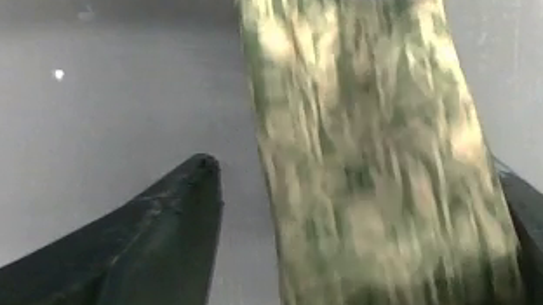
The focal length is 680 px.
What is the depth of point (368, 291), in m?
0.102
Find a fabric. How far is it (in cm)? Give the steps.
Position in the image: (390, 213)
Edge pixels: (262, 160), (478, 126)
Size in the image = sqrt((478 - 262)**2 + (160 - 126)**2) = 219 px
Actual size ~ 3.4 cm
Depth = focal length * actual size / size in the image = 680 * 3.4 / 219 = 10.6 cm
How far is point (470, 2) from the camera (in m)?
0.157
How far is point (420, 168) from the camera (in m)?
0.103
